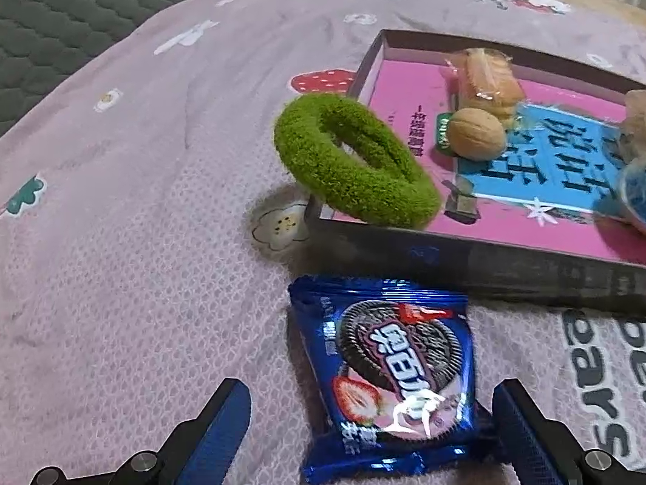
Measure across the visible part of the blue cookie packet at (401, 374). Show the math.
Actual size ≈ 4.9 cm
Edges: (318, 380), (474, 369)
Size in the image = sqrt((474 - 318)^2 + (380 - 369)^2) = 156 px
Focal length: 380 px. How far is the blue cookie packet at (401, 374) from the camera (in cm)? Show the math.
Depth = focal length * actual size / size in the image = 380 * 4.9 / 156 = 11.9 cm
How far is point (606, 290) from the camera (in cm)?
14.0
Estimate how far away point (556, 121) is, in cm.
23.1
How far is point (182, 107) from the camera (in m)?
0.236
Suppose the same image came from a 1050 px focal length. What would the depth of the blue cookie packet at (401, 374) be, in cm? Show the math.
Depth = focal length * actual size / size in the image = 1050 * 4.9 / 156 = 33.0 cm
